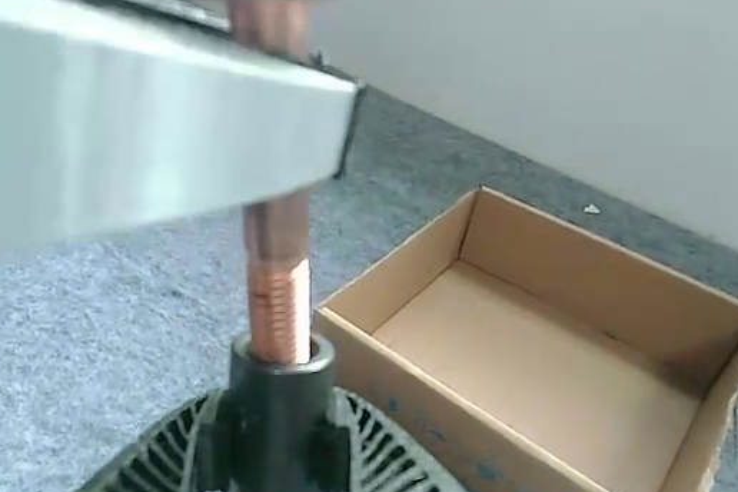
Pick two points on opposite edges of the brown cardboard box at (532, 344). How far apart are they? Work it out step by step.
Physical size ≈ 16.2 cm
Edge pixels: (402, 245), (711, 481)
Size in pixels = √((711 − 402)² + (481 − 245)²) = 389 px
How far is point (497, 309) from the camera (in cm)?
36.2
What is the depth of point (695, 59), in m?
0.40
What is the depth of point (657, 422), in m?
0.31
